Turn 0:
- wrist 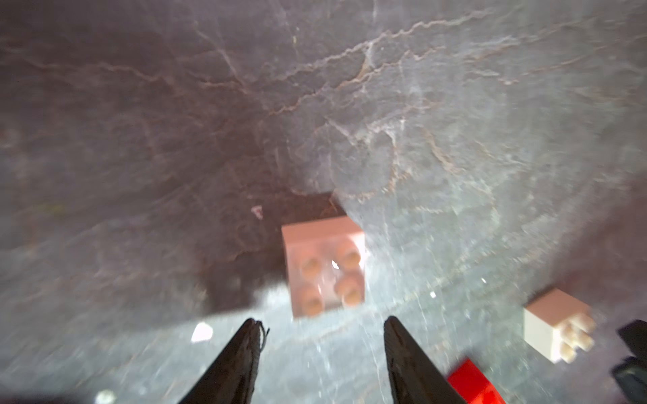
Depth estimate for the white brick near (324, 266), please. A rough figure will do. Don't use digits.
Nine centimetres
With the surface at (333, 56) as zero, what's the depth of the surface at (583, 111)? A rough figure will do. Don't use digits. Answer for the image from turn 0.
Four centimetres
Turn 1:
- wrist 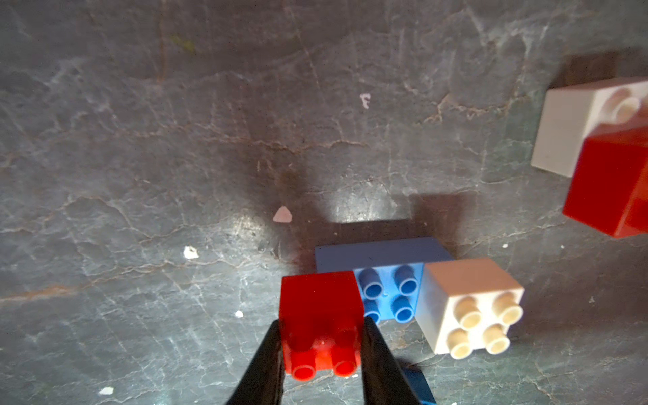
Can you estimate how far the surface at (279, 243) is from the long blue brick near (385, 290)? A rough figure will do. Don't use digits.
Five centimetres
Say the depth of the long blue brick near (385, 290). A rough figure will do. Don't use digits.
Eleven centimetres
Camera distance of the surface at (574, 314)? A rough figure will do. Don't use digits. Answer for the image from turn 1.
Sixteen centimetres
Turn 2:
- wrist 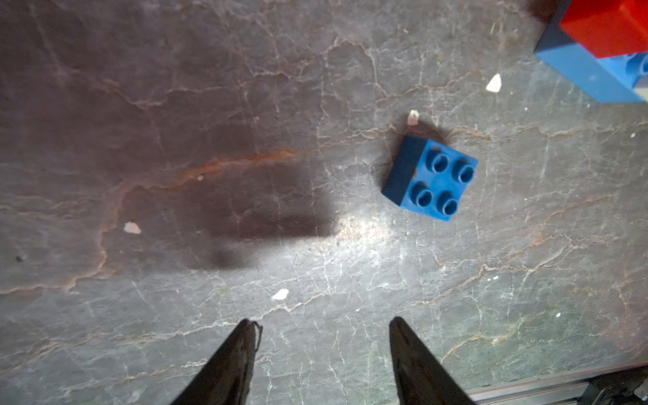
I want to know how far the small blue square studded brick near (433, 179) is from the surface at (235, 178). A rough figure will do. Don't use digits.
Nine centimetres
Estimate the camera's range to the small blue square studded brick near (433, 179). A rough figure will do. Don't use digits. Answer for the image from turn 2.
Eleven centimetres
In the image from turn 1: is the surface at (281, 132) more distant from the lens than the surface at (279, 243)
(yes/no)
No
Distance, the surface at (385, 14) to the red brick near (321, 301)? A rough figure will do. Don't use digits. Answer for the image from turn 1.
Ten centimetres
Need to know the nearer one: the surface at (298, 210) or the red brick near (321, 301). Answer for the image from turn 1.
The red brick near (321, 301)
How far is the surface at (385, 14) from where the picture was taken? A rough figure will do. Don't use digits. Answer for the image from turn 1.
Eight centimetres
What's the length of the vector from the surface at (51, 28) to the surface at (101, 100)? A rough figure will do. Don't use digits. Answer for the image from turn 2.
Two centimetres
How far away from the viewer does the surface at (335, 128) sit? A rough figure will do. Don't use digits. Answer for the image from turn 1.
Ten centimetres
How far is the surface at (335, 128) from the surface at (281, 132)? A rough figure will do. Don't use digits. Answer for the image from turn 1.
Two centimetres
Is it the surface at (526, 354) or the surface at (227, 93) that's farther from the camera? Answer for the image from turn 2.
The surface at (526, 354)
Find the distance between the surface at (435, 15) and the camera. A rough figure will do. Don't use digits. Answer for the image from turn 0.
Ten centimetres
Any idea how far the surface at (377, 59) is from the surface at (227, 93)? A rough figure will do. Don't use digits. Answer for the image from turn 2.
Seven centimetres
